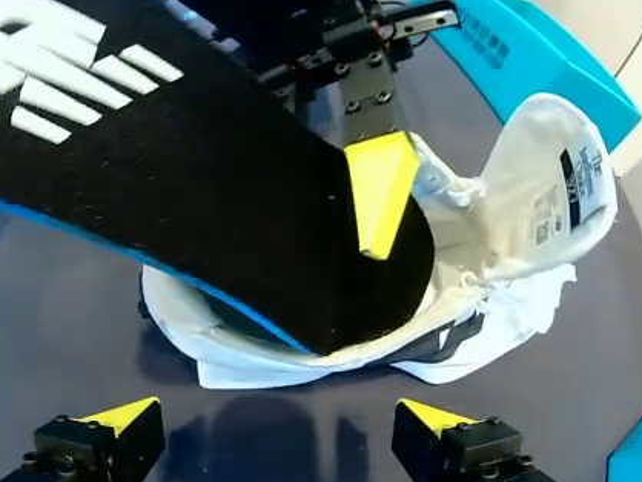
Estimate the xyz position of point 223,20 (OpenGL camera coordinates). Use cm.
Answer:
(-4.0, 10.6, -12.2)

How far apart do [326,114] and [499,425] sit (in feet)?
0.989

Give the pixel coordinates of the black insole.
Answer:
(151, 169)

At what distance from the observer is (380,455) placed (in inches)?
6.91

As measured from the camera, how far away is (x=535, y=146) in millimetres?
118

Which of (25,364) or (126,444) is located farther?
(25,364)

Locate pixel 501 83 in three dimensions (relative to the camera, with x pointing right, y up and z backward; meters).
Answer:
(0.248, 0.220, -0.353)

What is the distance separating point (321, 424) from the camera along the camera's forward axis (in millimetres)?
180

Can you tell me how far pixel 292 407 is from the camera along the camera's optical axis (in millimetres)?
182

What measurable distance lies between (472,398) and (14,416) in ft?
1.164

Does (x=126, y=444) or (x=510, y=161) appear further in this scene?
(x=510, y=161)

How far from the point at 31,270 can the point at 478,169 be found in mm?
437

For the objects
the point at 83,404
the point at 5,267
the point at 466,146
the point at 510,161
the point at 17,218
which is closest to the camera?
the point at 510,161

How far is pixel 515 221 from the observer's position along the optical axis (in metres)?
0.136

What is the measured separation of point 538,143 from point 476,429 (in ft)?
0.387

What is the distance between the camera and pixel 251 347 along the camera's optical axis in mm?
114

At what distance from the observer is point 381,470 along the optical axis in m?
0.170

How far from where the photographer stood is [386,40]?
11.9 cm
